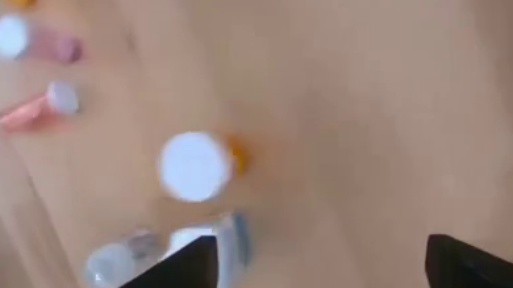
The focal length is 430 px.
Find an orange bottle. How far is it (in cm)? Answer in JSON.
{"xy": [199, 163], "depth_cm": 27.0}
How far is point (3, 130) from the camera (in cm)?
36.8
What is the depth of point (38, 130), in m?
0.362
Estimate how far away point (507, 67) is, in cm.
29.1
